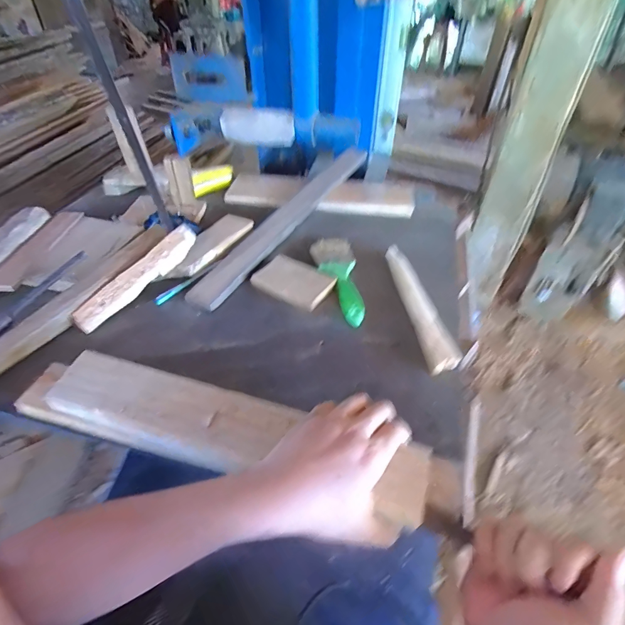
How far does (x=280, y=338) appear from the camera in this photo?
52.2 cm

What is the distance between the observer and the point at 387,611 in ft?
1.491

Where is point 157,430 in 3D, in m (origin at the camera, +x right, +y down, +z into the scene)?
(-0.154, 0.118, 0.367)

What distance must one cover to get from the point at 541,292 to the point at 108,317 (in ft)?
4.487

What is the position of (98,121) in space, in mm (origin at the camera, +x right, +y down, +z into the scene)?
(-911, -815, 1572)

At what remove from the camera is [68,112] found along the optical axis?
4.878ft

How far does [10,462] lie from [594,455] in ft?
5.835

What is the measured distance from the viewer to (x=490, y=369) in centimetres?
135.1

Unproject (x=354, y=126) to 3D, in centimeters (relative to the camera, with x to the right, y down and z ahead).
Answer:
(10.2, -44.8, 88.8)

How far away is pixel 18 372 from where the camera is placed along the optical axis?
46.9 cm

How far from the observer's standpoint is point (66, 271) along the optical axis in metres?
0.556

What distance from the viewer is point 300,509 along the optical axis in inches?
11.52

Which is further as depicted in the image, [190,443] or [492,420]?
[492,420]

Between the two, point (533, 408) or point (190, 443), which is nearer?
point (190, 443)

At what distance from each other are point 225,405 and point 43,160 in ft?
4.923

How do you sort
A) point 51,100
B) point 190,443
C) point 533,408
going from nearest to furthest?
point 190,443 < point 533,408 < point 51,100

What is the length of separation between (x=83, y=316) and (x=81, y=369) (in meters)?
0.121

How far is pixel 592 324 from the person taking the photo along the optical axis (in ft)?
4.794

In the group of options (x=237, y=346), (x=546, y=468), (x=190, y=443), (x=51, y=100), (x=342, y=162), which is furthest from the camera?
(x=51, y=100)

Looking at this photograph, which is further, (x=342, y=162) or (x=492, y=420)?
(x=492, y=420)

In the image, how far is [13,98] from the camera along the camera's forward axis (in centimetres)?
128.0

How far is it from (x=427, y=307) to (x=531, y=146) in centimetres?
79.3

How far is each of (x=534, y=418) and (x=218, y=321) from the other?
1.159m
